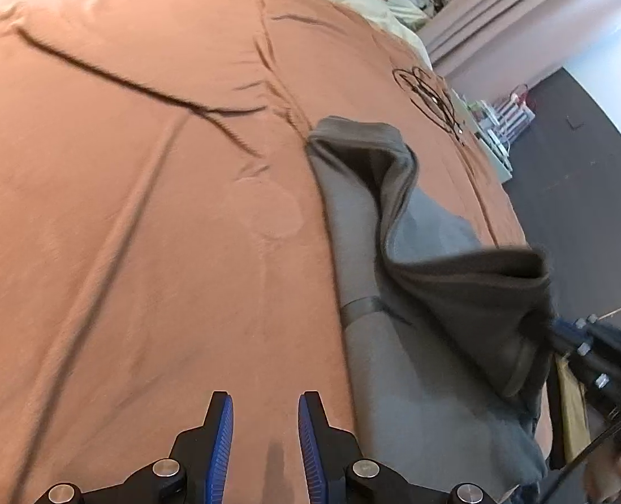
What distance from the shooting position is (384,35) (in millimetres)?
815

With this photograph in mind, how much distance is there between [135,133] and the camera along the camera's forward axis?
186 millimetres

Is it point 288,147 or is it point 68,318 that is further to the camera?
point 288,147

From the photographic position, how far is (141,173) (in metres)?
0.174

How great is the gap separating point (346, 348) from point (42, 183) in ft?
0.646

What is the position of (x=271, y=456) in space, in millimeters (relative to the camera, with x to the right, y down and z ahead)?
(-17, 97, 144)

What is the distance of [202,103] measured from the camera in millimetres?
236

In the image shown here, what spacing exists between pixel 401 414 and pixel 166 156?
0.215 m

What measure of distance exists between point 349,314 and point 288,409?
0.077 meters

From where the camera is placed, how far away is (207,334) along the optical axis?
0.156 m

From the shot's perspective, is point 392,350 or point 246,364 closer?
point 246,364

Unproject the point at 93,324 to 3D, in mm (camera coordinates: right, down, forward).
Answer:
(-90, 28, 122)

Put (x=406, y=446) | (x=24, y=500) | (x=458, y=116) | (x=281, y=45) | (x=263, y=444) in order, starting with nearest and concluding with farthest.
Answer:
1. (x=24, y=500)
2. (x=263, y=444)
3. (x=406, y=446)
4. (x=281, y=45)
5. (x=458, y=116)

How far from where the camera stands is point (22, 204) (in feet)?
0.395

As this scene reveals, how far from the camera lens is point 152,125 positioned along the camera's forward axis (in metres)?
0.198

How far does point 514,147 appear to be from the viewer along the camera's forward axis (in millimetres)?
1688

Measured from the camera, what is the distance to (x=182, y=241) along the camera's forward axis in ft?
0.566

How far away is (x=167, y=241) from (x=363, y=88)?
46.2 centimetres

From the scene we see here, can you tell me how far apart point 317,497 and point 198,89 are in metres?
0.274

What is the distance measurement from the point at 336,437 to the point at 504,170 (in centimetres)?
190.1

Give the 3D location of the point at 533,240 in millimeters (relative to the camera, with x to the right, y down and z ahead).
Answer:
(1135, -108, 1516)

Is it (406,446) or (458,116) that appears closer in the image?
(406,446)

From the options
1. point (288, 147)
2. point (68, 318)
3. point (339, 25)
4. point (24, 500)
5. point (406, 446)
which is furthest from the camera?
point (339, 25)
